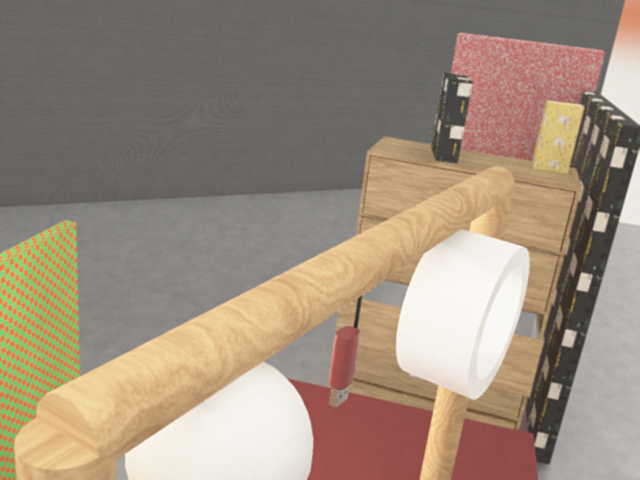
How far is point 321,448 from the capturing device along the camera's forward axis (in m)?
0.93

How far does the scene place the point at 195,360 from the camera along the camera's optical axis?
21.7 cm

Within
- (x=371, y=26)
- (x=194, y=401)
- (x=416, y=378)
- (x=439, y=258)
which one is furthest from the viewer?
(x=371, y=26)

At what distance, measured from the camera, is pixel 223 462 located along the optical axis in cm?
22.6

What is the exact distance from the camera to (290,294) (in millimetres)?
265

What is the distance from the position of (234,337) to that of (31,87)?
11.132 ft

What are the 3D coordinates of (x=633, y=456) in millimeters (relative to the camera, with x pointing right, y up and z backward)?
(946, -653, -2005)

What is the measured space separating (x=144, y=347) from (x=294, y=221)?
3433 mm

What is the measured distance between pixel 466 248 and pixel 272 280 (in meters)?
0.17

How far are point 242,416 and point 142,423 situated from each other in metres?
0.04

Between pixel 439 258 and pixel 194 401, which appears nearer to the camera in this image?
pixel 194 401

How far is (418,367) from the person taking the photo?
417 millimetres

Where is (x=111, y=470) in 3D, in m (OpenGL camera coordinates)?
(-0.060, -0.066, -0.191)

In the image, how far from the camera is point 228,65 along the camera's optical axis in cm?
365.6

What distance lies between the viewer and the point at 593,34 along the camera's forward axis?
484.7 cm

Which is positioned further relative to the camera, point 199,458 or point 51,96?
point 51,96

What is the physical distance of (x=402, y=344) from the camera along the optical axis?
412mm
